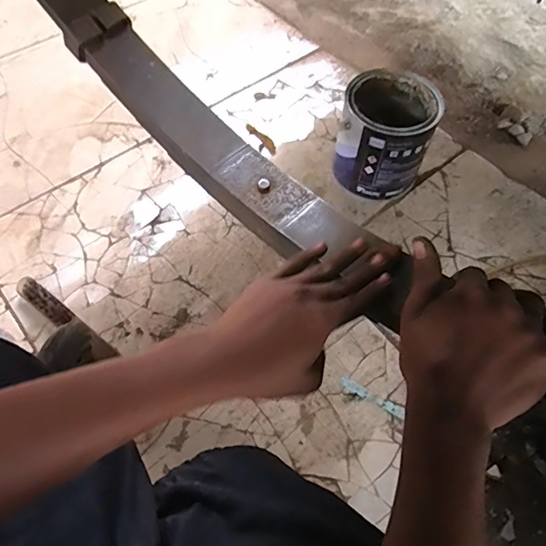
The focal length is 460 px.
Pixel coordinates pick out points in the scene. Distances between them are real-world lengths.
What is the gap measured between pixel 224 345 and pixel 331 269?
0.121 m

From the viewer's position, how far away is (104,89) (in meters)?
0.884

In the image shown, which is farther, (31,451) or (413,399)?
(413,399)

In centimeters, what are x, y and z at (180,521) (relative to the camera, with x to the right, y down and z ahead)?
(-8.8, 23.8, 43.7)

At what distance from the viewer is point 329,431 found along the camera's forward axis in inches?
23.47

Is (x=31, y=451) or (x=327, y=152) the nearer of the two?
(x=31, y=451)

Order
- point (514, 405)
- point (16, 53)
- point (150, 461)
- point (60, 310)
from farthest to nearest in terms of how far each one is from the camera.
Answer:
point (16, 53)
point (60, 310)
point (150, 461)
point (514, 405)

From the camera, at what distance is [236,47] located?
3.196 ft

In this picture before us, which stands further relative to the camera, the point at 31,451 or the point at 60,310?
the point at 60,310

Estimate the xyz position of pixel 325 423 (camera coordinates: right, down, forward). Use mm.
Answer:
(69, 198, 601)

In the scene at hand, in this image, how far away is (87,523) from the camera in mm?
405

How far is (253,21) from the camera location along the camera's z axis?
1.011m

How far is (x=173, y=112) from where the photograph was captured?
50.7cm

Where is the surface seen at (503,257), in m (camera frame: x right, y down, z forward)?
(0.362, -0.024, 0.715)

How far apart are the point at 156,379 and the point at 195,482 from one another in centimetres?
19.9

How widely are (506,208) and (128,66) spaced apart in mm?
621

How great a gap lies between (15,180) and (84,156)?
0.119 meters

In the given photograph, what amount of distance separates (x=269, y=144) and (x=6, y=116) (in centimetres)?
49.3

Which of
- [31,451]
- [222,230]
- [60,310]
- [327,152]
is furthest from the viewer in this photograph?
[327,152]

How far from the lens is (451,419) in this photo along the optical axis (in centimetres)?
31.7

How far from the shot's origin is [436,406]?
32.4cm

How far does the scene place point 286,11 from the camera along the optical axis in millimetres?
1035

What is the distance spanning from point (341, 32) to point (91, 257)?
28.18 inches
